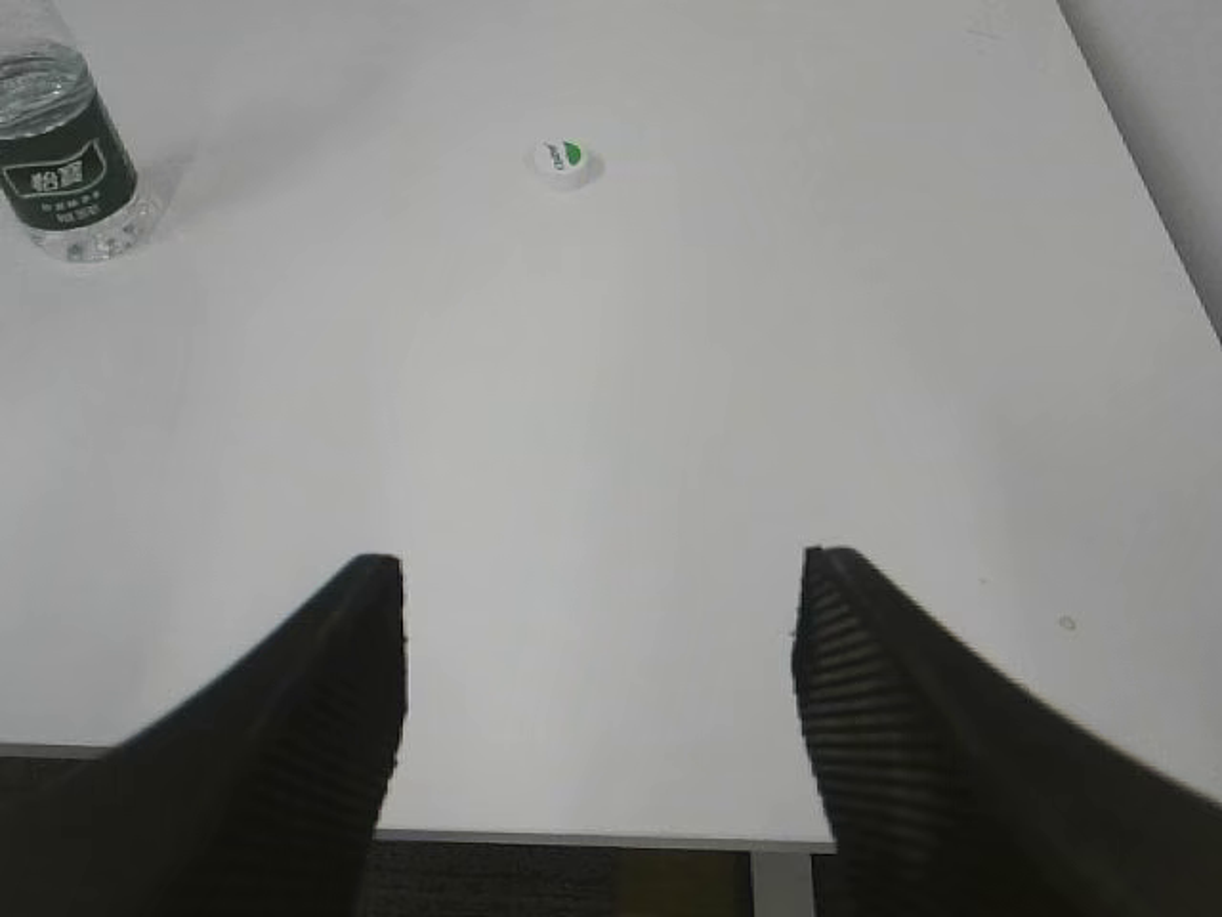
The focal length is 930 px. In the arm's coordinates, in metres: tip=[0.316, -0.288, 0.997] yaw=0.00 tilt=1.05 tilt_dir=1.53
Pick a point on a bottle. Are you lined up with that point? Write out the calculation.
Bottle: pixel (79, 199)
Where the gripper would land if lowered straight down: (542, 914)
Error right in the picture: about -0.215 m
Error up in the picture: about 0.281 m
Picture right, in the arm's axes = (cos(yaw), sin(yaw)) = (cos(0.00), sin(0.00)) = (1.000, 0.000)
Picture up, in the arm's axes = (-sin(yaw), cos(yaw)) = (0.000, 1.000)
Move = error right * picture right + error up * picture up = -0.215 * (1.000, 0.000) + 0.281 * (0.000, 1.000) = (-0.215, 0.281) m
Goal = tip + move = (0.316, -0.288) + (-0.215, 0.281) = (0.101, -0.007) m
Length of the move = sqrt((-0.215)^2 + 0.281^2) = 0.354 m
Lined up (within 0.02 m)? 0.354 >= 0.02, so no
